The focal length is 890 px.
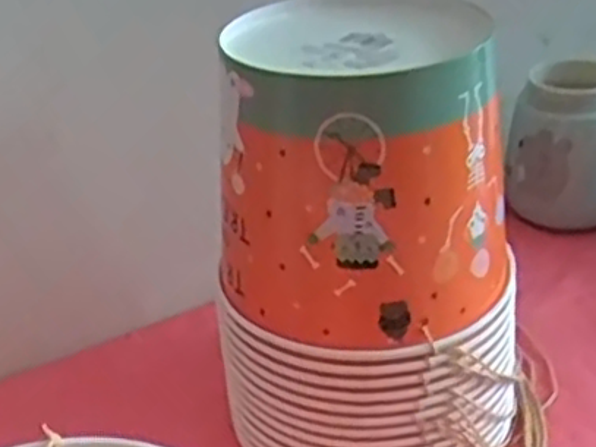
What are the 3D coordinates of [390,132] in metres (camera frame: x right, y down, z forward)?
(0.040, -0.039, 0.384)

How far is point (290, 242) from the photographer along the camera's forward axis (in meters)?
0.41

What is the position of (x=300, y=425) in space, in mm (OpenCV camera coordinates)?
(1, 106, 466)

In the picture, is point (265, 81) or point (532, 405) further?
point (532, 405)

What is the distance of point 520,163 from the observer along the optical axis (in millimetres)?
692

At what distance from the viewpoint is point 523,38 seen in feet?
2.40

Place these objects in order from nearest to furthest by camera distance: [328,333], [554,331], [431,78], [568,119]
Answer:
1. [431,78]
2. [328,333]
3. [554,331]
4. [568,119]

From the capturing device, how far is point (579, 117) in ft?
2.16

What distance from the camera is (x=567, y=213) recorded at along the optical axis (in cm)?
68.8

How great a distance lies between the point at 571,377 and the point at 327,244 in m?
0.23

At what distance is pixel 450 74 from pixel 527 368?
240 millimetres

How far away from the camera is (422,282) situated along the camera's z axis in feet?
1.36

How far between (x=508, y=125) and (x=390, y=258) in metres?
0.33

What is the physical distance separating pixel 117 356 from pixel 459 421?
0.25 meters

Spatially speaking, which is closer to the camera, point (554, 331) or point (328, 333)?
point (328, 333)

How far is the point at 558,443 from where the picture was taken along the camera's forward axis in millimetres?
504

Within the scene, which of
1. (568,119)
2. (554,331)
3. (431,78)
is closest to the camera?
(431,78)

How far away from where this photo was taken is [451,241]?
16.29 inches

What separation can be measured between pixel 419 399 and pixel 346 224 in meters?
0.10

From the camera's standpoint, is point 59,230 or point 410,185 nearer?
point 410,185

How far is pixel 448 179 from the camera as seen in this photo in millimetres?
403

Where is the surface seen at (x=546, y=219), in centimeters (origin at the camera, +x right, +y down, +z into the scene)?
(19.4, -0.3, 70.2)
